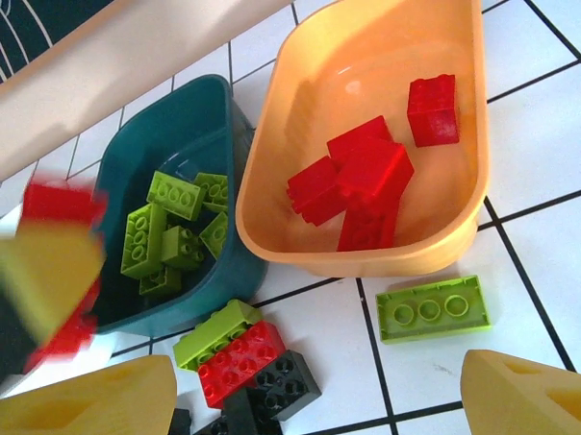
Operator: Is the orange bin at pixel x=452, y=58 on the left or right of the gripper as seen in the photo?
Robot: To center on the orange bin at pixel x=452, y=58, the arm must translate right.
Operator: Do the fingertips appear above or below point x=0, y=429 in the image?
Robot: The fingertips appear above point x=0, y=429 in the image.
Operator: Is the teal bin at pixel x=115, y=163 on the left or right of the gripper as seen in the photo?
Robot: To center on the teal bin at pixel x=115, y=163, the arm must translate left.
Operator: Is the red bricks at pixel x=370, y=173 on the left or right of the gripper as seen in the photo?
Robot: To center on the red bricks at pixel x=370, y=173, the arm must translate right.
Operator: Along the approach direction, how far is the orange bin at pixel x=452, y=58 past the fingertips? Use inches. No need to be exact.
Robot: The approach-axis offset between the TCP and the orange bin at pixel x=452, y=58 is 11 inches.
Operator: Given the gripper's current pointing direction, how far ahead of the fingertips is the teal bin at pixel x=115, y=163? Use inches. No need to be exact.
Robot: Looking down the gripper's axis, the fingertips are behind the teal bin at pixel x=115, y=163 by 13 inches.
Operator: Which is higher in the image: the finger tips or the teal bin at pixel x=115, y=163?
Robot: In the image, the teal bin at pixel x=115, y=163 appears higher than the finger tips.
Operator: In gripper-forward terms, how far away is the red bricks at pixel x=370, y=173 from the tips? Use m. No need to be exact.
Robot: The approach-axis offset between the TCP and the red bricks at pixel x=370, y=173 is 0.16 metres.
